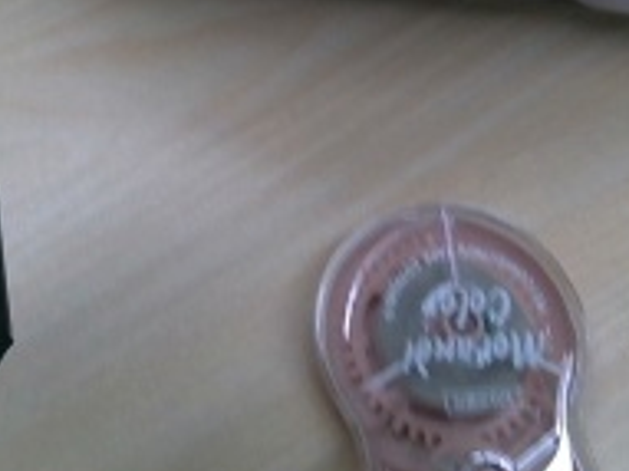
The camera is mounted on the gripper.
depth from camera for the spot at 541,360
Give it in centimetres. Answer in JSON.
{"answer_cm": 13.5}
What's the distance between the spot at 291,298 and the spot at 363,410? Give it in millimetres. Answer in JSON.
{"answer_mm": 28}
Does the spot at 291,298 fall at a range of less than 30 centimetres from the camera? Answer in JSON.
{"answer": true}
